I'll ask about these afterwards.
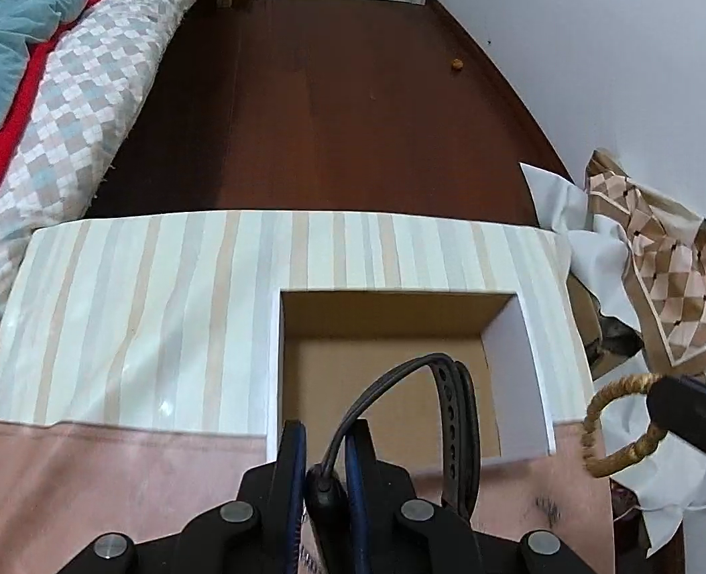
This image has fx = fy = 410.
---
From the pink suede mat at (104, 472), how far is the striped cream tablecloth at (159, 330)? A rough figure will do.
My estimate is 123 mm.

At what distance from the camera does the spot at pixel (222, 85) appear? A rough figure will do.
It's about 1248 mm away.

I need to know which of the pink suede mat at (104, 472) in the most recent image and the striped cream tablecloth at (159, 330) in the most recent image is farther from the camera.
The striped cream tablecloth.

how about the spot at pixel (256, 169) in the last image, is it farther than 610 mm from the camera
Yes

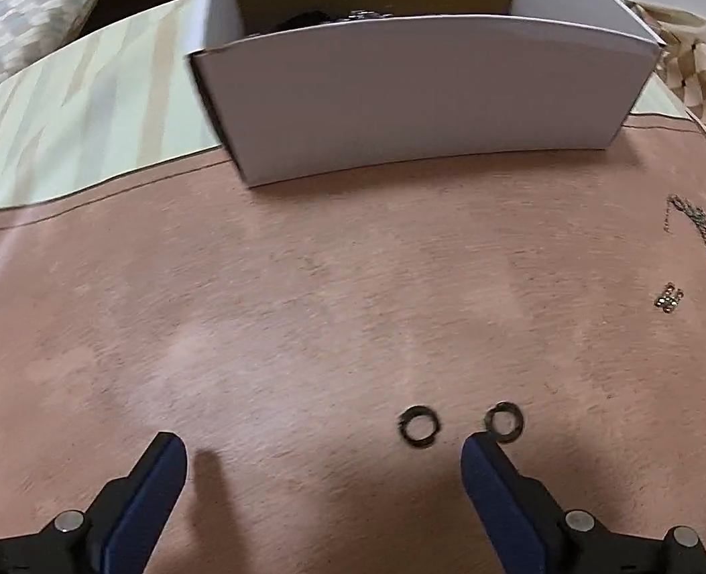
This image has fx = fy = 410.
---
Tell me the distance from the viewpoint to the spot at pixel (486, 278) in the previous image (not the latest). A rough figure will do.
385 mm.

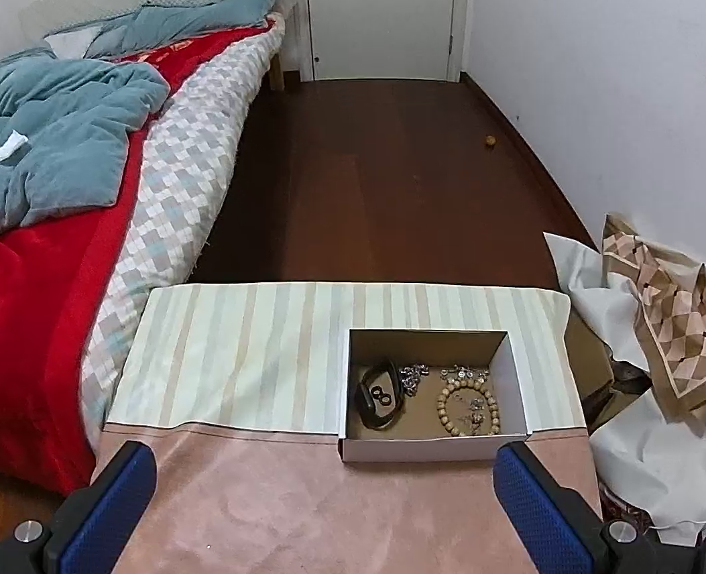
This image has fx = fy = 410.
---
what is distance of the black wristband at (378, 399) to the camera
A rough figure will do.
It's roughly 445 mm from the lens.

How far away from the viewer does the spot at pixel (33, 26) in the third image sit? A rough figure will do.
That's 1466 mm.

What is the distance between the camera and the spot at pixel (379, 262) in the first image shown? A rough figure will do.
Estimated at 377 mm.

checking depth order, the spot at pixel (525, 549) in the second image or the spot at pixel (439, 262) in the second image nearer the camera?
The spot at pixel (525, 549) in the second image, it seems.

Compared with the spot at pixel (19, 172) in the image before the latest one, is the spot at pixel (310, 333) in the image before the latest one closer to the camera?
Yes

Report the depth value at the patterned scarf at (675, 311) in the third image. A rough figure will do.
Approximately 693 mm.

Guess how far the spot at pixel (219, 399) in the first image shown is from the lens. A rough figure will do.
293 mm.

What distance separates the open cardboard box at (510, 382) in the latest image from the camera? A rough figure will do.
That's 403 mm.

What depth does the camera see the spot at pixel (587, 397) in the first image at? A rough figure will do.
332 mm from the camera.

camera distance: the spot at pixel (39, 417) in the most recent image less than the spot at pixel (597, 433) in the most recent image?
Yes

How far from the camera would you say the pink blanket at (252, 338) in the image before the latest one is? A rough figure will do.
140 mm.

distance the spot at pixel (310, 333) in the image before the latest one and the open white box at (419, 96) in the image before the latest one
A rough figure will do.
Best guess: 94 mm.

